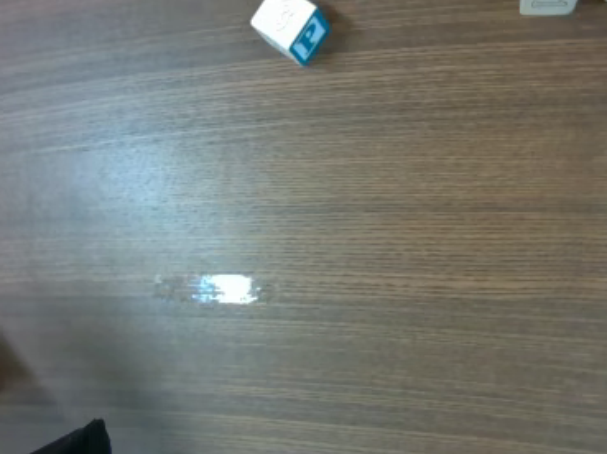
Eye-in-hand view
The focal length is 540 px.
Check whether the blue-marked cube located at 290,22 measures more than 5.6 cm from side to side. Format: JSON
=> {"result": false}
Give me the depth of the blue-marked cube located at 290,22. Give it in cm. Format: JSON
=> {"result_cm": 31.2}
